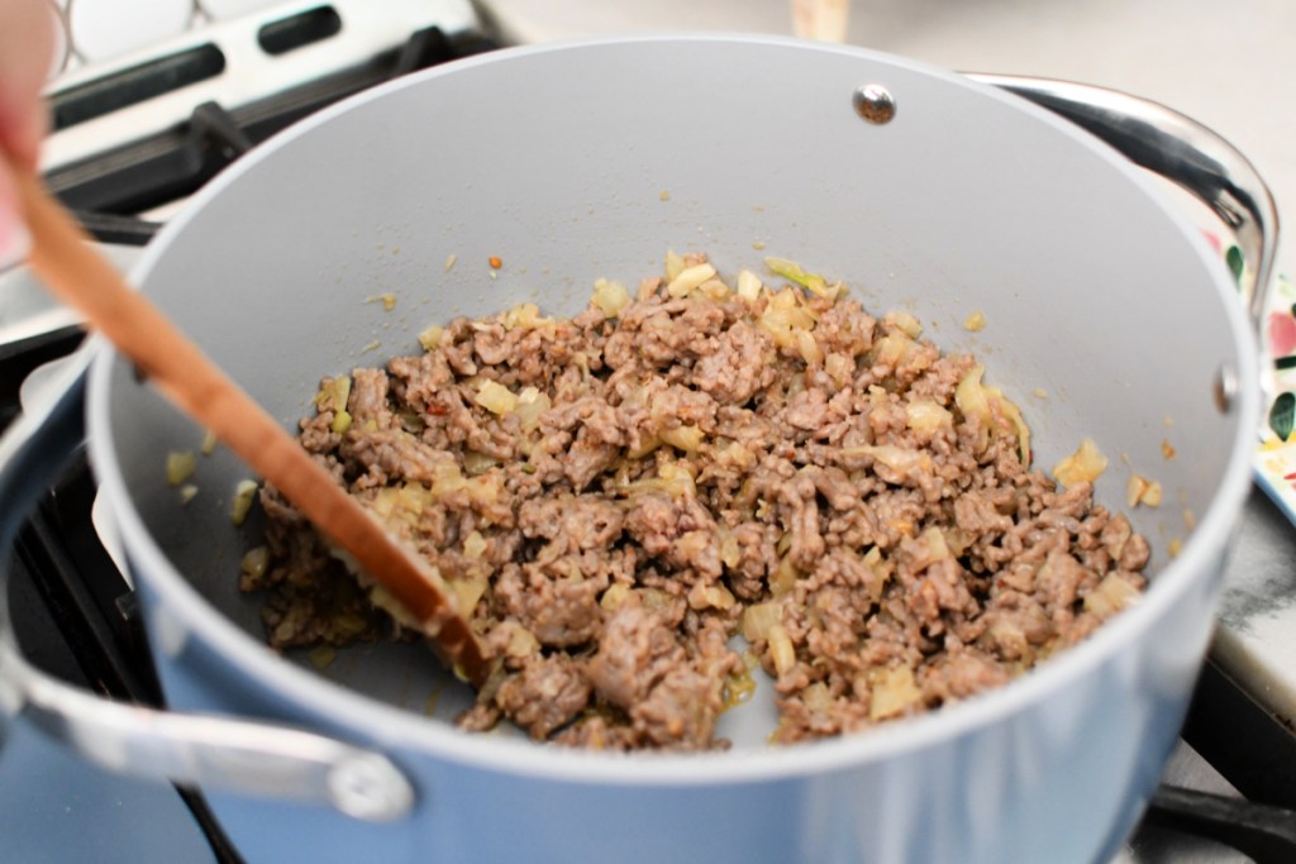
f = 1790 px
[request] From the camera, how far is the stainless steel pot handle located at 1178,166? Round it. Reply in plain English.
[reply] The depth is 48 cm.
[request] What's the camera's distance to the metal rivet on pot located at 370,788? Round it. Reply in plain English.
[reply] Somewhere near 35 cm.
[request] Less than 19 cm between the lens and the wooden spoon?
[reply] No.
